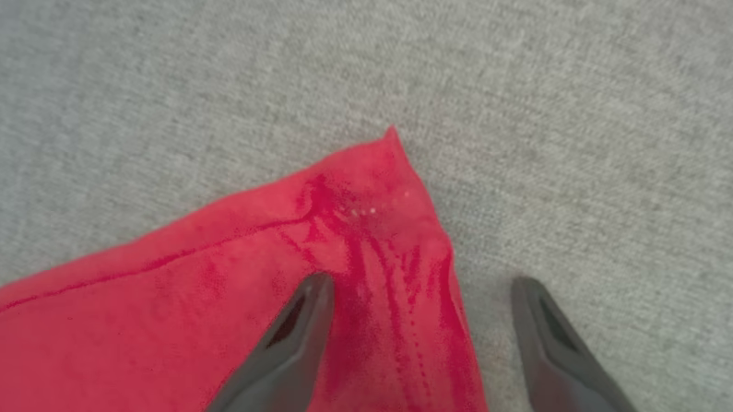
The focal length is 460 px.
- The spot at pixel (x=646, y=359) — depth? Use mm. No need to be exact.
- 89 millimetres
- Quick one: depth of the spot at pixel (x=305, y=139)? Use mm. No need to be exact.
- 106 millimetres
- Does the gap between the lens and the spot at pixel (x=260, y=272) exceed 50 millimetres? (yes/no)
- yes
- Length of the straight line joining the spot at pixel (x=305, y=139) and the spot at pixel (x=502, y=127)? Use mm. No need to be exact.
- 44 millimetres
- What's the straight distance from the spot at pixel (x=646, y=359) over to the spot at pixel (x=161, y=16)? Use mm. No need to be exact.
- 135 millimetres
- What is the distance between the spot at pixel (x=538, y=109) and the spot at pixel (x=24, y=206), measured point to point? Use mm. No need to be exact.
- 127 millimetres
